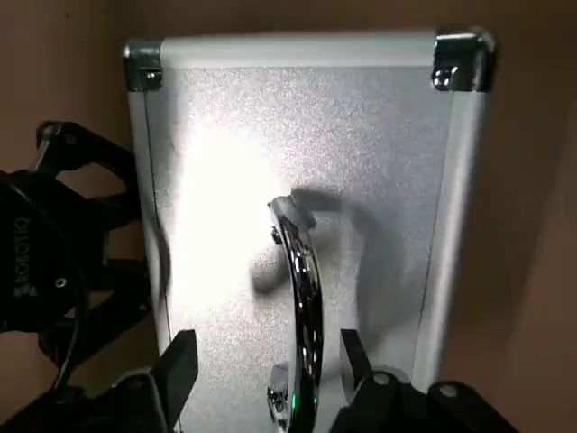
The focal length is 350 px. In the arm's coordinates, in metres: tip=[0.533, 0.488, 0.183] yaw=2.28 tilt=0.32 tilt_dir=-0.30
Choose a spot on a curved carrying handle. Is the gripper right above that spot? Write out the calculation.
Curved carrying handle: pixel (302, 262)
Where the gripper would land: (291, 302)
Gap right in the image ~ 0.014 m
Gap up in the image ~ 0.039 m
Image right, in the arm's axes = (cos(yaw), sin(yaw)) = (cos(2.28), sin(2.28)) = (-0.651, 0.759)
Image up, in the arm's axes = (-sin(yaw), cos(yaw)) = (-0.759, -0.651)
Move = gap right * image right + gap up * image up = 0.014 * (-0.651, 0.759) + 0.039 * (-0.759, -0.651) = (-0.039, -0.015) m
Goal = tip + move = (0.533, 0.488) + (-0.039, -0.015) = (0.494, 0.473) m
Length of the move = sqrt((-0.039)**2 + (-0.015)**2) = 0.042 m
Lined up (within 0.02 m)? 0.042 >= 0.02, so no
